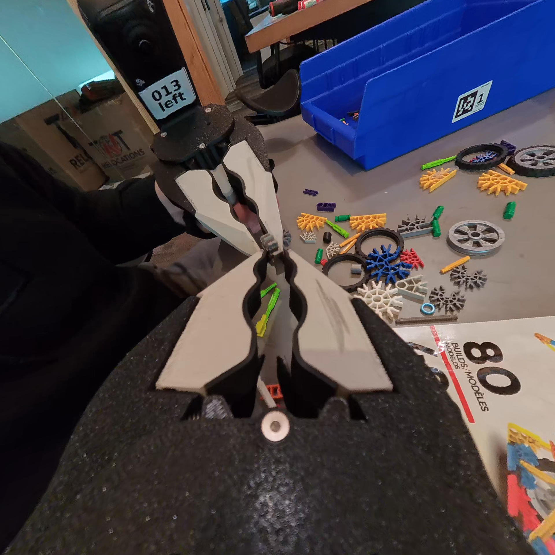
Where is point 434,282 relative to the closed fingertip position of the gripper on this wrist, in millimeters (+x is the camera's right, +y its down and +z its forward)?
(130, 19, 41)

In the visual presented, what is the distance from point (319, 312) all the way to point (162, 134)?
211mm

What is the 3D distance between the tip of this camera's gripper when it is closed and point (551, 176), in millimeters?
279

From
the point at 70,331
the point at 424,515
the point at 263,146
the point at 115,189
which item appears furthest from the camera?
the point at 115,189

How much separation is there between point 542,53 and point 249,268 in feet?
1.38

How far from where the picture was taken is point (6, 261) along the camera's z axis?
0.19m

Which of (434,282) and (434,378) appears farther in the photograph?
(434,282)

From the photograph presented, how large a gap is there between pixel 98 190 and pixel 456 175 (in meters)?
0.49

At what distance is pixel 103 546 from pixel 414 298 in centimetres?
20.9

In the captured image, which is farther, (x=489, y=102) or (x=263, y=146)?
(x=489, y=102)

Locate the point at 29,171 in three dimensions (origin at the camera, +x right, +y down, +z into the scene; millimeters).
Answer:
(-287, -123, 269)

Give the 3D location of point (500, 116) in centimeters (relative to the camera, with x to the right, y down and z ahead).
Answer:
(28.5, -20.5, 29.7)

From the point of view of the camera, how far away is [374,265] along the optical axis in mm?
209

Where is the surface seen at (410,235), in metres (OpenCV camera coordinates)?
(0.129, -0.041, 0.227)

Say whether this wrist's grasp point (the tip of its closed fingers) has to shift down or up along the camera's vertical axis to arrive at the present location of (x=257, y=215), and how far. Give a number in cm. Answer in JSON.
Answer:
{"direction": "up", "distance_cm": 2.7}

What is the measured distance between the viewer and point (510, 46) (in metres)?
0.24

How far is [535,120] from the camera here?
273 millimetres

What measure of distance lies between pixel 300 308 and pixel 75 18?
3.37m

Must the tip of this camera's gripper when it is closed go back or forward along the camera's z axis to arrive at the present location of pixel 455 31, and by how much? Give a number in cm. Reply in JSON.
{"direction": "forward", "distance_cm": 23.1}

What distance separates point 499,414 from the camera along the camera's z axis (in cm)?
12.8

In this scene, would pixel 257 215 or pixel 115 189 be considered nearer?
pixel 257 215

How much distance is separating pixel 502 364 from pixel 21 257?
0.37 meters

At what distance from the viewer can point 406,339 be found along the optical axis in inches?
6.41

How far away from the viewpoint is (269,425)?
5.2 cm

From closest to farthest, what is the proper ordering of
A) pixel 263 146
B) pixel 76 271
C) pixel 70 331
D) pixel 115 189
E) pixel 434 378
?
pixel 434 378
pixel 263 146
pixel 70 331
pixel 76 271
pixel 115 189

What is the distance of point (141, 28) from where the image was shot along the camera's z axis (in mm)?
138

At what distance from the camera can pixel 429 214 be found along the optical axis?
0.784 feet
